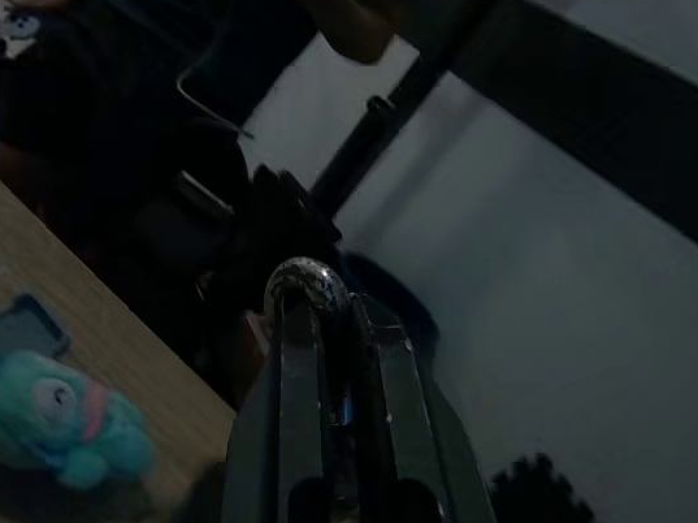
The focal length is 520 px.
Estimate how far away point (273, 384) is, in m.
0.079
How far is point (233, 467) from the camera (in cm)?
6.8
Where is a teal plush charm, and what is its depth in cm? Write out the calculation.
Location: (48, 416)
Opposite edges: (50, 470), (83, 375)
Size in pixels = sqrt((83 - 50)^2 + (470 - 375)^2) = 101 px
Actual size: about 5.1 cm
Distance from the camera = focal length * actual size / size in pixels = 520 * 5.1 / 101 = 26.3 cm
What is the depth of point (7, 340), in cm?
31.9
